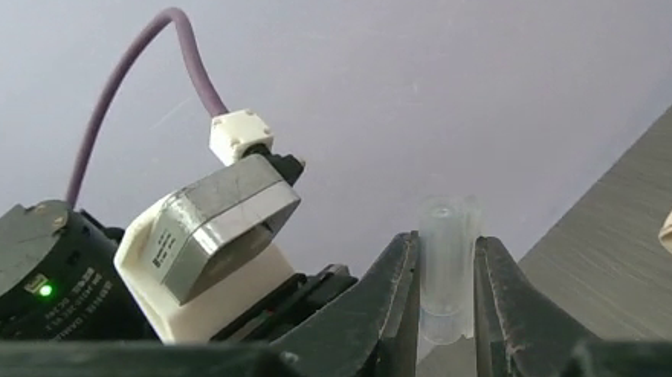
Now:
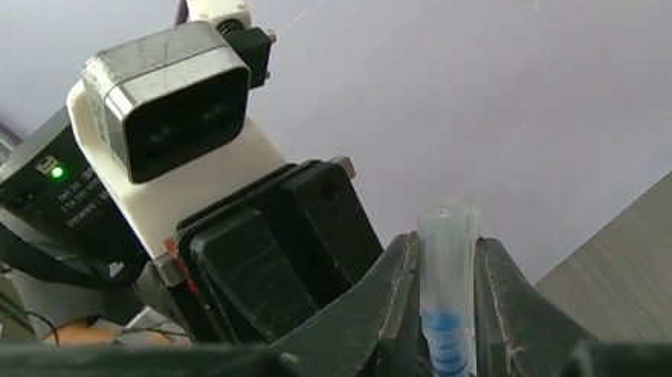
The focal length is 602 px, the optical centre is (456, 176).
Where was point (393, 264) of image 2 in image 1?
on the gripper
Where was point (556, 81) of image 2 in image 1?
[438, 156]
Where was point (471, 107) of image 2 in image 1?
[359, 184]
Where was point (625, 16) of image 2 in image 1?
[495, 95]
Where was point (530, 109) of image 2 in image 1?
[415, 183]
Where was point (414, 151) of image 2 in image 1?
[305, 230]
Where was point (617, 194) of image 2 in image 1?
hidden
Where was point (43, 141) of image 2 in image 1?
moved
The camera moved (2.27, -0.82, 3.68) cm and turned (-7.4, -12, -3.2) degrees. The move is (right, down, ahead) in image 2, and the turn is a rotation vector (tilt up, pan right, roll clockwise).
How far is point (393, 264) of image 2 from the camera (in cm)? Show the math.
Match in image 1: it moves with the camera, so can't triangulate
Estimated depth: about 11.8 cm
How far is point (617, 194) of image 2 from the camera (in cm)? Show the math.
Match in image 1: hidden, so can't triangulate
Estimated depth: about 81.9 cm
